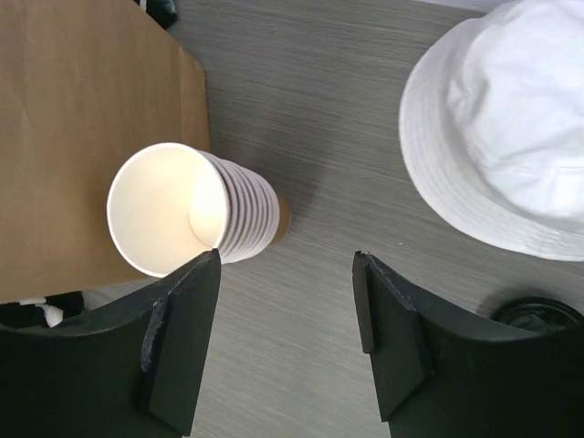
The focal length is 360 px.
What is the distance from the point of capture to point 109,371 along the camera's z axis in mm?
61

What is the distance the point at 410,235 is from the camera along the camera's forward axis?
389mm

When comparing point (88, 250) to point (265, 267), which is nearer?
point (88, 250)

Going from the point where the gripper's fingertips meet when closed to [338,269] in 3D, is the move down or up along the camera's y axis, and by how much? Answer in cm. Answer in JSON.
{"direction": "down", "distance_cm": 4.0}

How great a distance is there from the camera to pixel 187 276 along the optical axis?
110mm

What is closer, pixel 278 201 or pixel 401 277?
pixel 401 277

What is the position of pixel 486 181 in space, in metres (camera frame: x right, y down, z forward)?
(0.157, -0.030, 0.288)

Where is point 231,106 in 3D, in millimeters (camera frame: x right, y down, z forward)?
(-79, -143, 454)

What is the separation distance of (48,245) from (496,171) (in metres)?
0.32

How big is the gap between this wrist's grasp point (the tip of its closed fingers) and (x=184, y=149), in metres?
0.12

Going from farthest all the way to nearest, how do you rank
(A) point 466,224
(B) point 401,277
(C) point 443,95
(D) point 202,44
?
(D) point 202,44 → (A) point 466,224 → (C) point 443,95 → (B) point 401,277

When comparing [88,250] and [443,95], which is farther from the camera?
[443,95]

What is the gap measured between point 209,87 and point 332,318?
0.33 metres

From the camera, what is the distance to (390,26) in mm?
406

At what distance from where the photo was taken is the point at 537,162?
0.881 ft

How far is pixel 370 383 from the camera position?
39.2 centimetres

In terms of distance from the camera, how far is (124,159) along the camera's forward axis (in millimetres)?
289

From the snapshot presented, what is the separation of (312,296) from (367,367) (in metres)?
0.10

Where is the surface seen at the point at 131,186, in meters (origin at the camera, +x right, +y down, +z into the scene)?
(-0.112, -0.022, 0.247)

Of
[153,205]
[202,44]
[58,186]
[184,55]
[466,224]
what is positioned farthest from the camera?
[202,44]

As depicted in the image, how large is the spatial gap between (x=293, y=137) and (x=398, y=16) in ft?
0.59

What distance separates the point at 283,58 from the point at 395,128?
0.537 feet

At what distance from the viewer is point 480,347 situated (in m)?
0.05

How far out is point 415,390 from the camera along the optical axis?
3.07 inches

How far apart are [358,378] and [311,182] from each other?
8.96 inches

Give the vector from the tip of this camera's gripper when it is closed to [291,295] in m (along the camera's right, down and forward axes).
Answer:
(0.001, 0.072, 0.271)

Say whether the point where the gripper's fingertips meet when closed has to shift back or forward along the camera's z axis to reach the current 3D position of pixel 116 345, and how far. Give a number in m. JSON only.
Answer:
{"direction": "back", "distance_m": 0.086}
